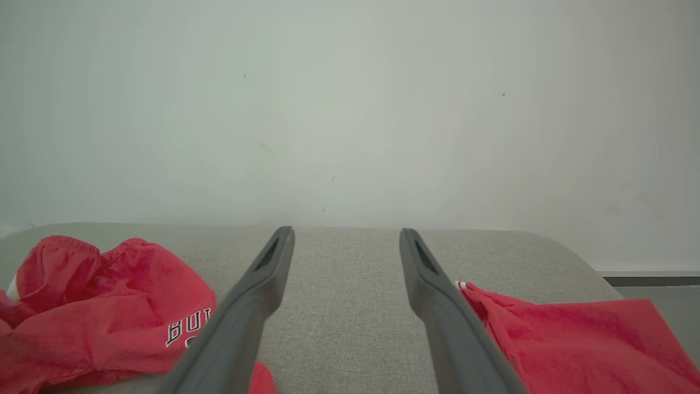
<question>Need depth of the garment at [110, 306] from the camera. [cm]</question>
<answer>Approximately 23.0cm.</answer>
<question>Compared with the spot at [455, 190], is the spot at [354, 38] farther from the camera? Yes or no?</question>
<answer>No</answer>
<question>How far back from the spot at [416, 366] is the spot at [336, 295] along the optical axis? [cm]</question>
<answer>About 7.6cm further away.</answer>
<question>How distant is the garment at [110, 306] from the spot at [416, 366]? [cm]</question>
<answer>Roughly 28.0cm in a straight line.</answer>
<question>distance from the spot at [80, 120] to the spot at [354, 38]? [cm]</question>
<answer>They're about 74.3cm apart.</answer>
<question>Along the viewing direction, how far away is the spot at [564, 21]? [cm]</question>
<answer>48.9cm.</answer>
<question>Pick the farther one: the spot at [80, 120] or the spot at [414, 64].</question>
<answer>The spot at [80, 120] lies farther out.</answer>
